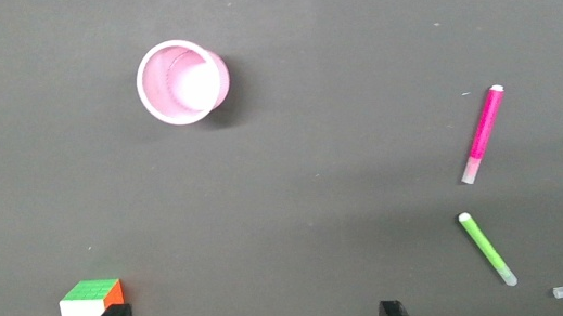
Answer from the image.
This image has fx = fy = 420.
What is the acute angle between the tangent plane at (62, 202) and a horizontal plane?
About 0°.

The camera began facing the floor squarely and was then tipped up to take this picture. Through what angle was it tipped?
About 11°.

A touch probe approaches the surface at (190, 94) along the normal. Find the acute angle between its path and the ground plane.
About 86°.

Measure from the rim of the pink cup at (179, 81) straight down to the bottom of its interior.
About 0.095 m.

